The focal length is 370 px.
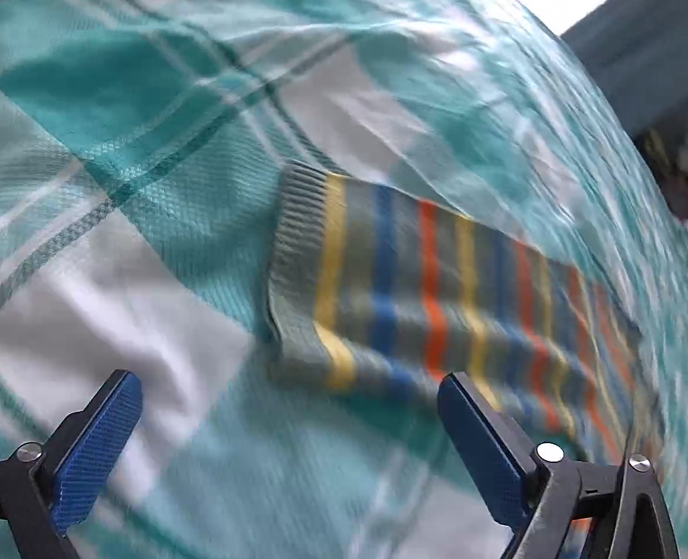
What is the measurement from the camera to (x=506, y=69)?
32.2 cm

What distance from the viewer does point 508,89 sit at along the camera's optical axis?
0.967ft

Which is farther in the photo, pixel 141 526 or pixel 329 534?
pixel 329 534

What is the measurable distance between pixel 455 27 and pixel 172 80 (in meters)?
0.30

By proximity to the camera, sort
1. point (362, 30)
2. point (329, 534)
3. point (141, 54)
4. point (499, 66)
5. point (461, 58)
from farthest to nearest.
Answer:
point (499, 66) → point (461, 58) → point (362, 30) → point (141, 54) → point (329, 534)

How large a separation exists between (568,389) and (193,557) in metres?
0.22

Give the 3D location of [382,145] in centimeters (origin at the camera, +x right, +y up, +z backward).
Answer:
(2.0, 6.5, -17.1)

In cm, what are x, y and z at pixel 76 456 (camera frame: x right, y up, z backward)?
(-5.4, -3.8, -5.5)

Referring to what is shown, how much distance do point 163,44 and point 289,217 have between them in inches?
3.98

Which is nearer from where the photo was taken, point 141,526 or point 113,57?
point 141,526

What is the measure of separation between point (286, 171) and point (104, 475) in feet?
0.40

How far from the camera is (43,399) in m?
0.07

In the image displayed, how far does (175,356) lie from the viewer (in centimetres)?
9.5

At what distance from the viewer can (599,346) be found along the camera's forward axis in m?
0.24

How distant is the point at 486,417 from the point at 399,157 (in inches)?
5.19

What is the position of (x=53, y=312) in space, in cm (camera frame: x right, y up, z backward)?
(-8.1, -1.0, -7.9)

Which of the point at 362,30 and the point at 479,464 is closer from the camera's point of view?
the point at 479,464

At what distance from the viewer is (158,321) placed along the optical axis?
96 millimetres

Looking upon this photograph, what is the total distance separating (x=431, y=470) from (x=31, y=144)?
192 millimetres

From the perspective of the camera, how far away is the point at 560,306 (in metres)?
0.21

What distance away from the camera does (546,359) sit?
7.29 inches

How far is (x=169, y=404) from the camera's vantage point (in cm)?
8.9

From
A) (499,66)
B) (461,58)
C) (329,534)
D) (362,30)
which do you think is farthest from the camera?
(499,66)
